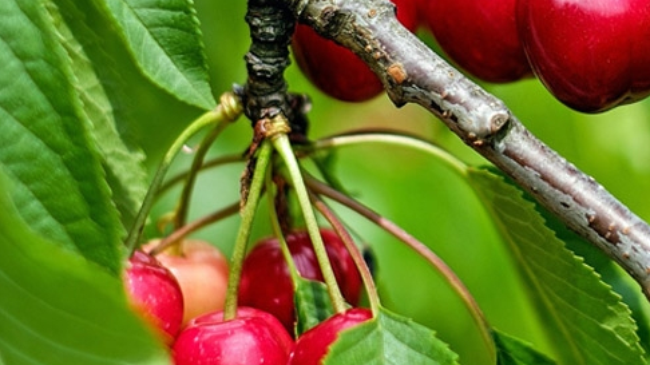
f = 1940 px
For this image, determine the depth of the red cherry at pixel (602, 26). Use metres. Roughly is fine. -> 0.29
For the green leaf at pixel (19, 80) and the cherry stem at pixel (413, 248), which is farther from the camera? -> cherry stem
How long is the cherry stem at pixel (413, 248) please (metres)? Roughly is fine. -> 0.04
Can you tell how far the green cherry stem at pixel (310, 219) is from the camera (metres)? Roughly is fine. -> 0.29
